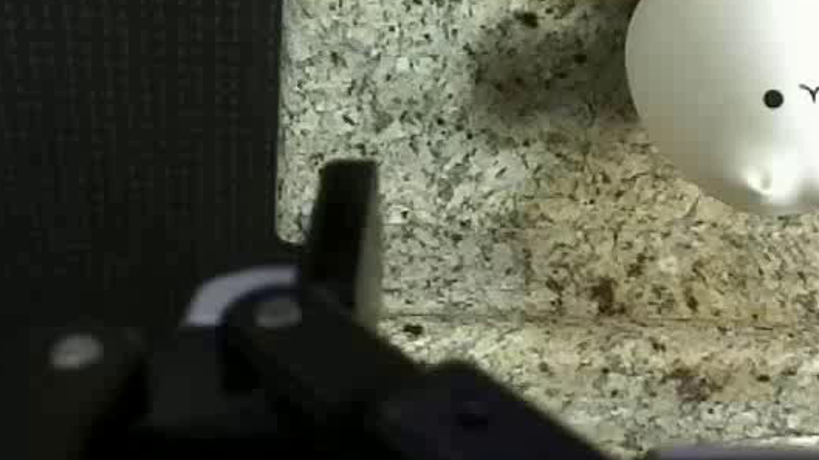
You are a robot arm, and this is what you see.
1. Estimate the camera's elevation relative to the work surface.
Approximately 0.534 metres.
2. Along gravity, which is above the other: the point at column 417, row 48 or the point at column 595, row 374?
The point at column 595, row 374.
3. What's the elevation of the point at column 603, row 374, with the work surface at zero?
Approximately 0.116 metres.
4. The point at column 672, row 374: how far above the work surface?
Approximately 0.117 metres.
